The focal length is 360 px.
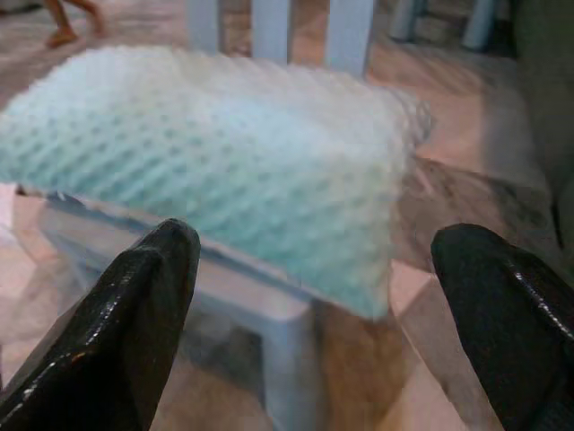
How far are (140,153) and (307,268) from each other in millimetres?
178

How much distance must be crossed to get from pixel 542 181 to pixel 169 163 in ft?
2.83

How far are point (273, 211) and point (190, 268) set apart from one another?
183 mm

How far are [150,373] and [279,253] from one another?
0.20 meters

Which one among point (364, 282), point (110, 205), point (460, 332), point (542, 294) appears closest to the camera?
point (542, 294)

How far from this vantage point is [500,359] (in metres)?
0.07

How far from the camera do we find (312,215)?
0.894 feet

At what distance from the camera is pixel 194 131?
32.3 cm

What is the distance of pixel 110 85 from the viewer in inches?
14.82

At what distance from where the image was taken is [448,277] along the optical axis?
9.5cm

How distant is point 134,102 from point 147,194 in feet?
0.37

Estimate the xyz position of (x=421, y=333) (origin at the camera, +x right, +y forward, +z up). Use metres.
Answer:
(0.237, 0.642, -0.216)

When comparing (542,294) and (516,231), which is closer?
(542,294)

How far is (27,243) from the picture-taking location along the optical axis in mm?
838

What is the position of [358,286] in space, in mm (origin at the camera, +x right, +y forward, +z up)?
(51, 262, -54)

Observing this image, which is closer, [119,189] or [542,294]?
[542,294]

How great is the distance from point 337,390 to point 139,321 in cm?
59.6

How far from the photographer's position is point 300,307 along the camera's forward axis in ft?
1.02

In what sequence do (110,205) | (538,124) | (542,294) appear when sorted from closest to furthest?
(542,294) → (110,205) → (538,124)

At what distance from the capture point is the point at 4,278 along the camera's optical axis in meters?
0.79

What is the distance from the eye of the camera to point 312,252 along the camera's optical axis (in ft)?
0.87

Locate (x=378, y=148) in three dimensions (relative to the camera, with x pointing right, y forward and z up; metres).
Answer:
(0.079, 0.315, 0.054)

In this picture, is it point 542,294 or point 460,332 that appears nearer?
point 542,294
